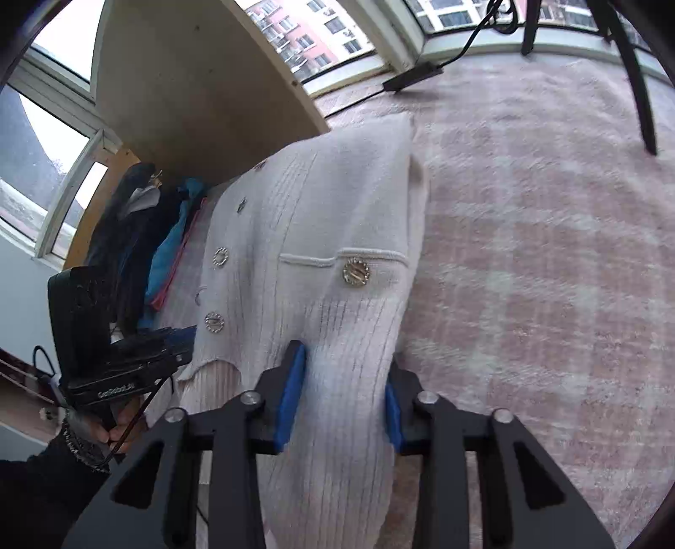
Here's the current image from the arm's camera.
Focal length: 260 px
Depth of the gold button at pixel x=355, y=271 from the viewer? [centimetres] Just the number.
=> 10.7
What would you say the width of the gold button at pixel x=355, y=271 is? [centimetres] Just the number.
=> 1.2
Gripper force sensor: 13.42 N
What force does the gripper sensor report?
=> 13.42 N
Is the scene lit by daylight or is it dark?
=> Lit by daylight
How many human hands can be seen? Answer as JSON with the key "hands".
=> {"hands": 1}
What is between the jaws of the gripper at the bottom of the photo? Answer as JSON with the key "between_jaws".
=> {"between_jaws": "cream knitted garment"}
